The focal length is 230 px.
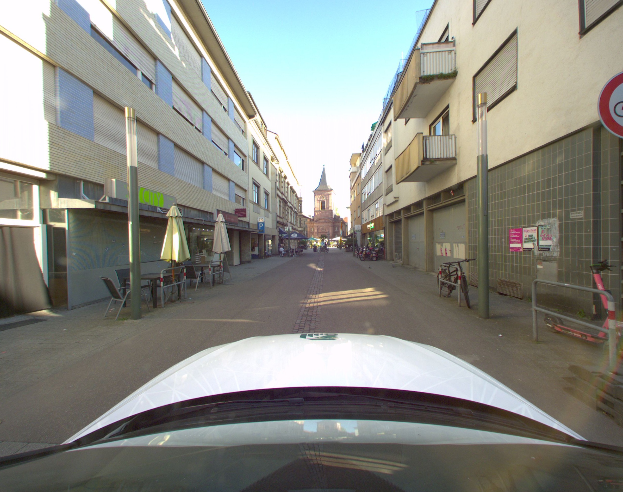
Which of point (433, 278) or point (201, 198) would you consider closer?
point (433, 278)

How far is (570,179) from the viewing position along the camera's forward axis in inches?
187

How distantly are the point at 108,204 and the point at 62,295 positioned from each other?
2.42 metres

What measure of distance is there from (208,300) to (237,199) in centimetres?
1249

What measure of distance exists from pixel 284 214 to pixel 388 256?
73.7 feet

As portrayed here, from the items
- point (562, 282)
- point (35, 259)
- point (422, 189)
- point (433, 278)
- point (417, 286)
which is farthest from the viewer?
point (422, 189)

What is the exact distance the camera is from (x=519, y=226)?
6046 millimetres

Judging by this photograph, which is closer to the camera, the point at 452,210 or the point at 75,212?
the point at 75,212

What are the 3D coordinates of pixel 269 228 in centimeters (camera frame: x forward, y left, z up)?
(2673, 535, 182)

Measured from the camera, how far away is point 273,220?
28.5 metres

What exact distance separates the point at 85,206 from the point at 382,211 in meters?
18.4

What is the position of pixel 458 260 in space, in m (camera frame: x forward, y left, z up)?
(5.70, -3.49, -0.38)

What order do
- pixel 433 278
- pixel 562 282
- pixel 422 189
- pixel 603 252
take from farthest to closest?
pixel 422 189 → pixel 433 278 → pixel 603 252 → pixel 562 282

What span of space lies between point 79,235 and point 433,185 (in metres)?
12.5

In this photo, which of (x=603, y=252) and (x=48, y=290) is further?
(x=48, y=290)

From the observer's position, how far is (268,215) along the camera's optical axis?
87.7ft

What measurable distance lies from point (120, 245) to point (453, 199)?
11.8m

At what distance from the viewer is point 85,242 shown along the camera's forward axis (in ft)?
19.8

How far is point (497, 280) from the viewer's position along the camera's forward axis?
22.5ft

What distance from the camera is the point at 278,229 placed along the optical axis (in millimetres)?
31626

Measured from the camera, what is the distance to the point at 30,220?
5.43 metres

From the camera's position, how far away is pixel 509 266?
6420mm

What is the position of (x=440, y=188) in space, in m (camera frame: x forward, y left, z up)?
(10.02, -5.35, 2.38)
